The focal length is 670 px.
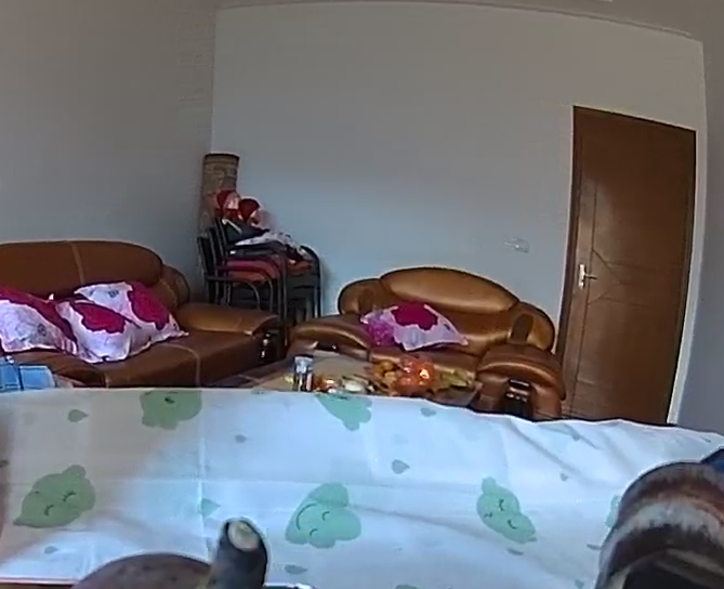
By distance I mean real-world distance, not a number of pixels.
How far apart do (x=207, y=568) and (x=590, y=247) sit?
447.2 cm

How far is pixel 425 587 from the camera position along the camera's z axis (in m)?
0.348

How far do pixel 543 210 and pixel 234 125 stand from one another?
225.3 cm

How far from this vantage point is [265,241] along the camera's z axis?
4.258 meters

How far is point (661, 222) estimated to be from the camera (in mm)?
4155

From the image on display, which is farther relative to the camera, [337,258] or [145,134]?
[337,258]

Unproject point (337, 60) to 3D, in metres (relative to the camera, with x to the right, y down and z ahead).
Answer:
(-0.083, -1.685, 4.577)

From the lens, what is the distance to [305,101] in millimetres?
4641

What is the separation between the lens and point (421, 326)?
3.617 m

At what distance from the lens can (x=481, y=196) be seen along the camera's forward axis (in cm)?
439.0

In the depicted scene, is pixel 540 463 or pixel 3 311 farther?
pixel 3 311

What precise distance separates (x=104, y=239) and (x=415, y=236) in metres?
2.012

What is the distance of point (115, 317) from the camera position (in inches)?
107.56

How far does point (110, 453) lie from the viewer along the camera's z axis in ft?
1.336

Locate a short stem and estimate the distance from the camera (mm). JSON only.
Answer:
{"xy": [235, 580], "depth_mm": 90}

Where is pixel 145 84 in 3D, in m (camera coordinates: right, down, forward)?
(-1.276, -1.396, 3.973)

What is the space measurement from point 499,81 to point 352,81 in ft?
3.335

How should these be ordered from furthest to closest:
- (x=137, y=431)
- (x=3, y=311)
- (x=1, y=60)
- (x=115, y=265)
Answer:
(x=115, y=265)
(x=1, y=60)
(x=3, y=311)
(x=137, y=431)
